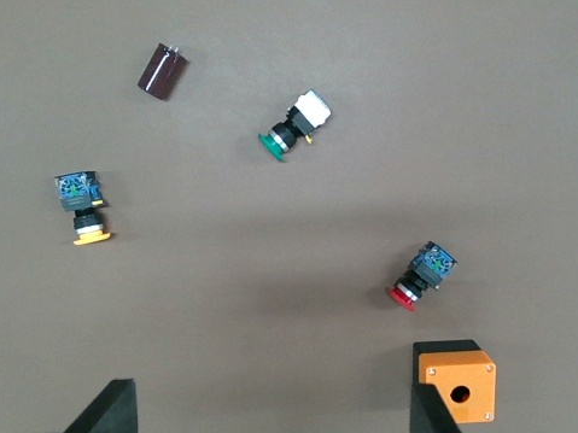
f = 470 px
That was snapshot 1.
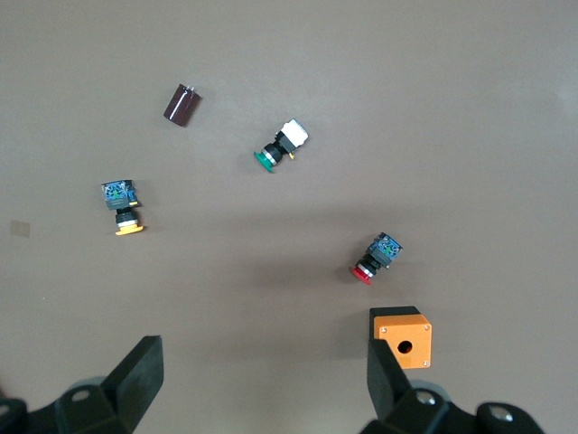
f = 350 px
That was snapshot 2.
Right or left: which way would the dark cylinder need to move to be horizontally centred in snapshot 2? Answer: right
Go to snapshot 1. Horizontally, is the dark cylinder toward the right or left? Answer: left
